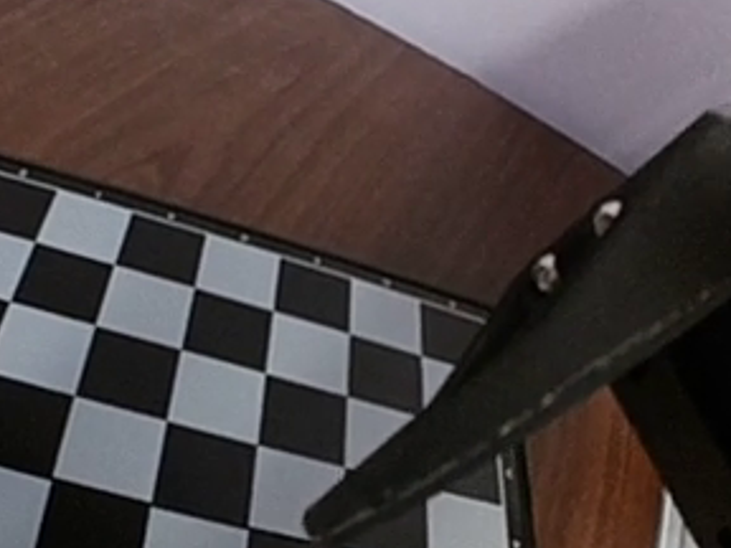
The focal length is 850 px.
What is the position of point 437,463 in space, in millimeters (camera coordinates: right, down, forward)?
(9, 22, 100)

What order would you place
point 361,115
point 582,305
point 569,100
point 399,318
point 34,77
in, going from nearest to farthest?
point 582,305 → point 399,318 → point 34,77 → point 361,115 → point 569,100

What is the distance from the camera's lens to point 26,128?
37.1 centimetres

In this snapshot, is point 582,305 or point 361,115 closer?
point 582,305

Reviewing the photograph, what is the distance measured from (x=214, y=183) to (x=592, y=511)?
0.736ft

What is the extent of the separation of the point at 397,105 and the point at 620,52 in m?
0.193

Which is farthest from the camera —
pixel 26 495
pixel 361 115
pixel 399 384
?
pixel 361 115

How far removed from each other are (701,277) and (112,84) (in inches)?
14.57

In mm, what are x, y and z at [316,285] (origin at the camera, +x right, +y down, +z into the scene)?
(-20, 5, 347)

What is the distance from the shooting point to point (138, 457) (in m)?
0.258

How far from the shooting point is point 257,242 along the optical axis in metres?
0.352

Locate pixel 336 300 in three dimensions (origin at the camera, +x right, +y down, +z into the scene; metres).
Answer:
(-0.012, 0.011, 0.345)

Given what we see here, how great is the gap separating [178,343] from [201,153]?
5.39 inches

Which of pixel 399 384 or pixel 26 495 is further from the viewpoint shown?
pixel 399 384

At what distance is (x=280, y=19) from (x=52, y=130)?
0.688 feet

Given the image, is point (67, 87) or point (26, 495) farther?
point (67, 87)

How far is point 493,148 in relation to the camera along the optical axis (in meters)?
0.525

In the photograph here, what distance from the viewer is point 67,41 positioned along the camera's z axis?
0.430 m

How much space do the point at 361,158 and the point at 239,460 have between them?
22.3 centimetres

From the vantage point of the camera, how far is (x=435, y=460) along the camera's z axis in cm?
10.0

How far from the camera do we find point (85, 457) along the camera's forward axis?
251mm

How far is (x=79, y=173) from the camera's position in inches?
14.30

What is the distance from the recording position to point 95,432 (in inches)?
10.16
